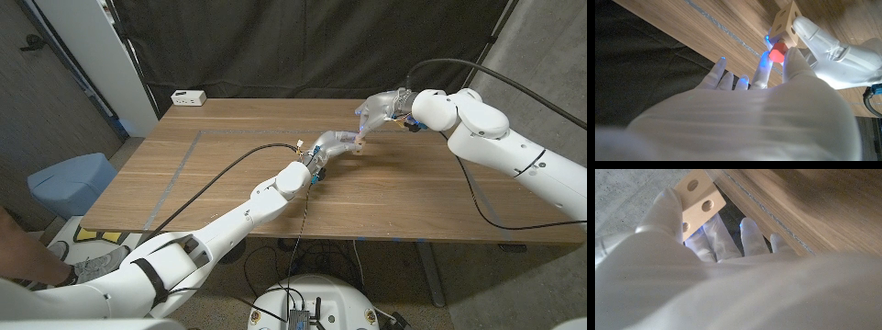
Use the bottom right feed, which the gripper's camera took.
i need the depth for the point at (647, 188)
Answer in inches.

Approx. 26.4 inches.

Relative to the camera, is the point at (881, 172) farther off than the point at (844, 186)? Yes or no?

No.

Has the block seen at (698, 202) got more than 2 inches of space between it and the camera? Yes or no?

Yes.

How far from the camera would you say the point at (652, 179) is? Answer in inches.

Approx. 25.9 inches.

